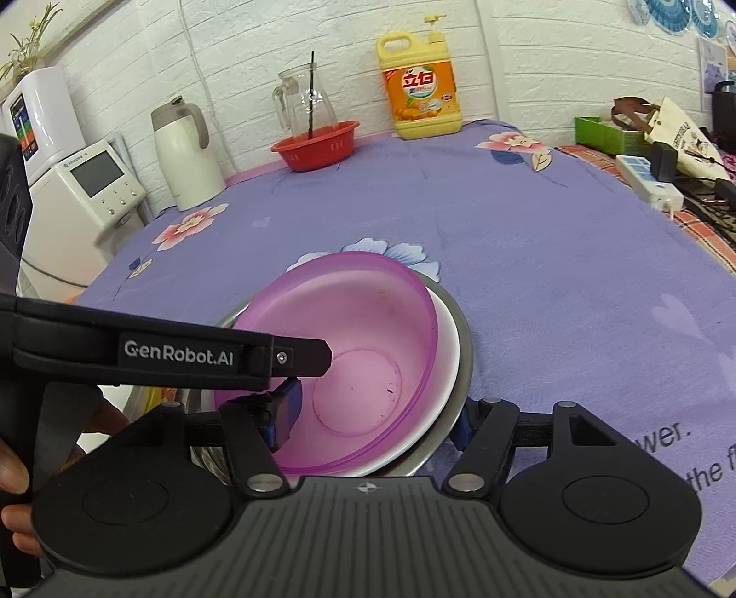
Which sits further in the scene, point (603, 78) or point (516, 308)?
point (603, 78)

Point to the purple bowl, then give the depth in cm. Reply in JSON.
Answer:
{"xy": [358, 350], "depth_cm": 15.5}

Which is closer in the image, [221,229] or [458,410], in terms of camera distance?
[458,410]

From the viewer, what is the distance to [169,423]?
73mm

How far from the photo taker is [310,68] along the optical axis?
534mm

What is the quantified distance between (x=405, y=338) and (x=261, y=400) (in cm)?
6.5

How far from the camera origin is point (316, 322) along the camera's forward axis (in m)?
0.159

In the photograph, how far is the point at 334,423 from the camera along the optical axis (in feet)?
0.443

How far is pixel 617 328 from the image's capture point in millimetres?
172

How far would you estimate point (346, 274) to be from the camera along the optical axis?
15.4 centimetres

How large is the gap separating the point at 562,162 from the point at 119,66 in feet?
3.344

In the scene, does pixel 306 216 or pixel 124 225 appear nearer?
pixel 306 216

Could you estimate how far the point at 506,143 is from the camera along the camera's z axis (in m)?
0.500

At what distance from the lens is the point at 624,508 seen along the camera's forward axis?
0.128ft

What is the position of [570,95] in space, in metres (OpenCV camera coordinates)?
(0.515, -0.522, 0.651)

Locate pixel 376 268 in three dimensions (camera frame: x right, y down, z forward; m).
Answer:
(0.003, -0.013, 0.147)

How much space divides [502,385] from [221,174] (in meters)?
0.777

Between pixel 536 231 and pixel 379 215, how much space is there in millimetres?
171

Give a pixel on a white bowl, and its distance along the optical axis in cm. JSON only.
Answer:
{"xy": [449, 339], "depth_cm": 12.1}
